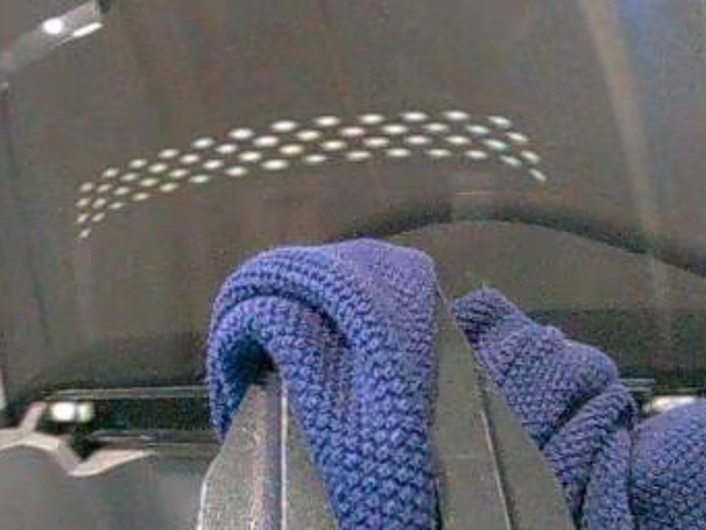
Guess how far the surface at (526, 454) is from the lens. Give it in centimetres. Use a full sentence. In camera coordinates, the surface at (526, 454) has a depth of 8.0 cm.
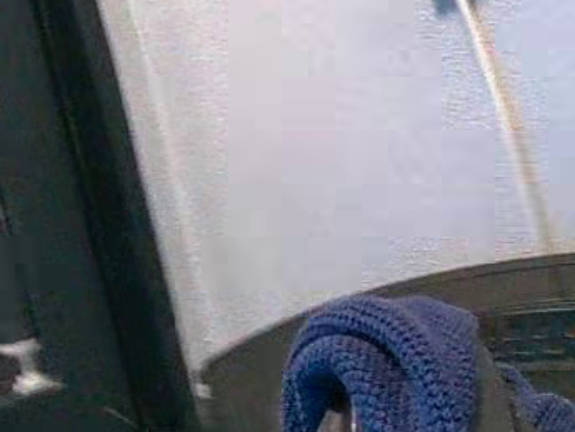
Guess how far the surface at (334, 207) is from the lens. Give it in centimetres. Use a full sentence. In camera coordinates, the surface at (334, 207) has a depth of 52.4 cm.
